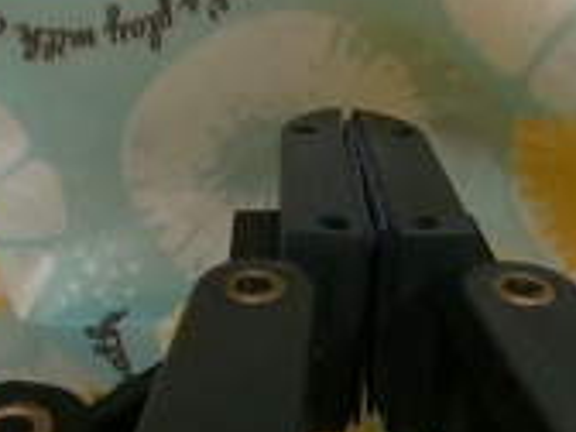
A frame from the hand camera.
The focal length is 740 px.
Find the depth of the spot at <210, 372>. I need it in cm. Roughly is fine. Estimated at 6 cm.
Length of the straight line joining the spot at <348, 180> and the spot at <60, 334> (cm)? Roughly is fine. 6 cm
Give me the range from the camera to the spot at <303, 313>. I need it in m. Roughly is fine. Its depth is about 0.07 m.
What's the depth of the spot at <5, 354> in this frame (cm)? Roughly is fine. I'd say 14 cm.
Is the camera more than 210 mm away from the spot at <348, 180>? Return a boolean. False
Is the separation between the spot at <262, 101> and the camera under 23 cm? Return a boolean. True
